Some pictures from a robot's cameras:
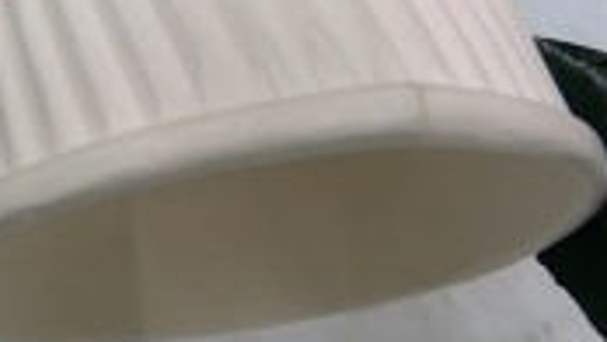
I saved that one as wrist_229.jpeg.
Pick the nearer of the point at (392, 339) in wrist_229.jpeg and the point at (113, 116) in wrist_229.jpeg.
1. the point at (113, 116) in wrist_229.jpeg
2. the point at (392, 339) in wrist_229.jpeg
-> 1.
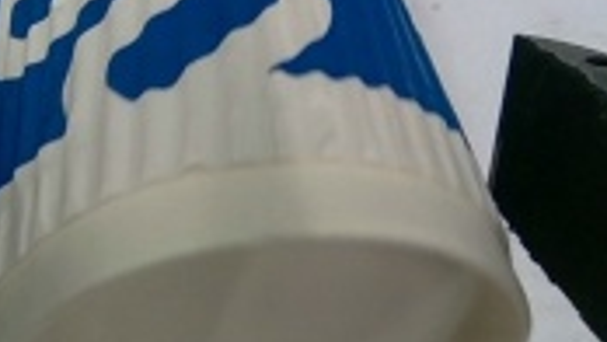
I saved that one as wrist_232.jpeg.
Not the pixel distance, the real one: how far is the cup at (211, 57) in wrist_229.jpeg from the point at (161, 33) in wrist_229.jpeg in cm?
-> 0.5 cm.
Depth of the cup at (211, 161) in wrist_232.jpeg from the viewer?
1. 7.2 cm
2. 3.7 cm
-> 1.
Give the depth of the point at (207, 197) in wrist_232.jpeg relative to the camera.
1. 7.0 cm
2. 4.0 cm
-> 1.
